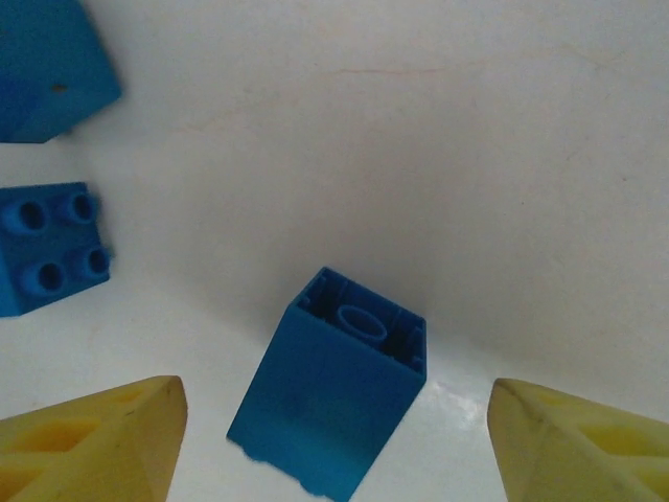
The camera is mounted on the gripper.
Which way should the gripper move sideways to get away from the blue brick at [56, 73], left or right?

Right.

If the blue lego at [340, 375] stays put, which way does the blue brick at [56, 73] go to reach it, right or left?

Right.

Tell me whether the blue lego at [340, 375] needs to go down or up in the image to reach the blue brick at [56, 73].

Up.

